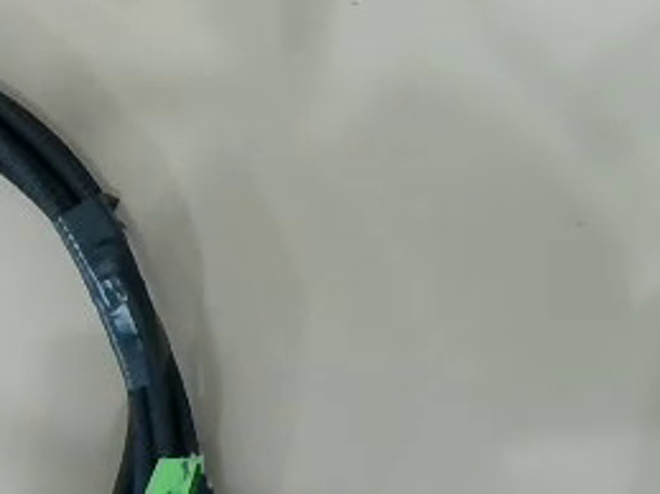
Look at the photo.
1. Give an estimate of the distance between the spot at (85, 6) and the spot at (330, 451).
1) 0.03 metres 2) 0.12 metres 3) 0.06 metres
2) 0.12 metres
2. distance from camera to the spot at (85, 6)?
1) 0.19 metres 2) 0.79 metres 3) 1.59 metres 4) 0.39 metres
1) 0.19 metres
3. How far off is the spot at (330, 451) from whoever took this picture?
1) 0.05 metres 2) 0.02 metres 3) 0.10 metres 4) 0.22 metres
4) 0.22 metres
